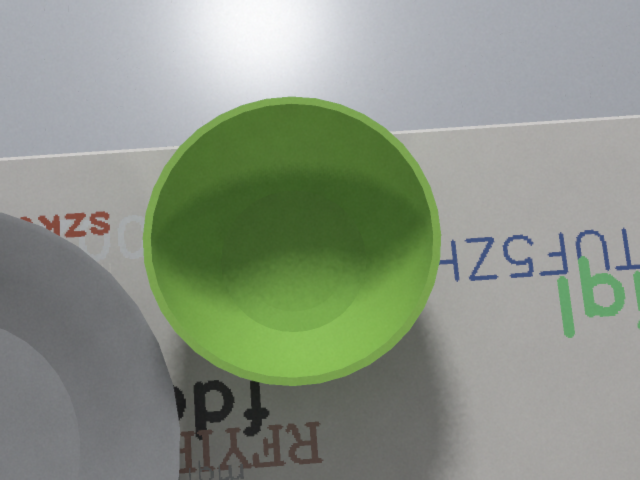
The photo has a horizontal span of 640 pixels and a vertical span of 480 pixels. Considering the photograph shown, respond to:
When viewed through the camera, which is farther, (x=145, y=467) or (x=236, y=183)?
(x=236, y=183)

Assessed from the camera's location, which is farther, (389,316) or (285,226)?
(285,226)

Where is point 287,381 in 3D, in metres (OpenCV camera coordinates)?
(-0.012, 0.051, 0.375)

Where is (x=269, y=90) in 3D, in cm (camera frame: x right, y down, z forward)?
(-6.8, -20.2, 140.6)

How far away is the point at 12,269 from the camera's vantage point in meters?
0.41

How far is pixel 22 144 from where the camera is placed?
1.39m

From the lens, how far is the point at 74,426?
410 millimetres

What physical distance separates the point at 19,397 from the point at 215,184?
0.376 feet

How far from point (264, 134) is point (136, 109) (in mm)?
1015

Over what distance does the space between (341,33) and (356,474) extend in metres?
1.08

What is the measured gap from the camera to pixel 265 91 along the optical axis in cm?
140.6

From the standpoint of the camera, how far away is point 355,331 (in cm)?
41.0

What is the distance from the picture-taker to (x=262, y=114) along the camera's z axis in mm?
405

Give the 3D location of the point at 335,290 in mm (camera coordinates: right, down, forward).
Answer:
(6, 21, 424)

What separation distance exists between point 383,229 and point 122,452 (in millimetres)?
135

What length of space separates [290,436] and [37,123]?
1070 mm

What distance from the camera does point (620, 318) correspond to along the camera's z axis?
42.6 cm

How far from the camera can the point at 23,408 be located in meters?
0.41

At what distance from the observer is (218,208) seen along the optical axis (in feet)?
1.40

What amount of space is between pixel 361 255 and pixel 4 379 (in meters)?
0.15
